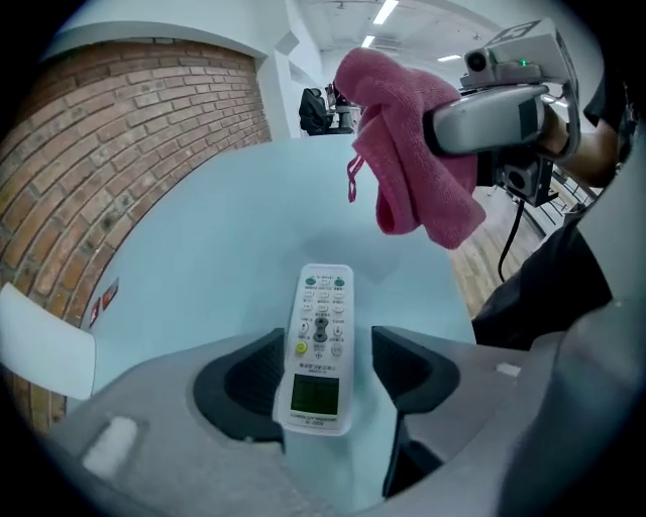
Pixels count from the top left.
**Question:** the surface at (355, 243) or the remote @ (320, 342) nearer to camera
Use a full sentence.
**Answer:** Of the surface at (355, 243) and the remote @ (320, 342), the lower depth value goes to the remote @ (320, 342).

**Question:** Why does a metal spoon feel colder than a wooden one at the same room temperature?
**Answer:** Metal conducts heat away from your hand faster than wood does.

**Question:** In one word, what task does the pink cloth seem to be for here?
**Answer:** Wiping

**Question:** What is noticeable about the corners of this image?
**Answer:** Dark, from the fisheye lens

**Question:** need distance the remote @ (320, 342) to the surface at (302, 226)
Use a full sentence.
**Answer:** The real-world distance between the remote @ (320, 342) and the surface at (302, 226) is approximately 14.3 centimetres.

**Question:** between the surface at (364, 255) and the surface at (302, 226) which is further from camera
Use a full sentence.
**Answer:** Seen from the camera, of the surface at (364, 255) and the surface at (302, 226) the further one is the surface at (302, 226).

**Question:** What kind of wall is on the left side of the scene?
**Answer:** A brick wall

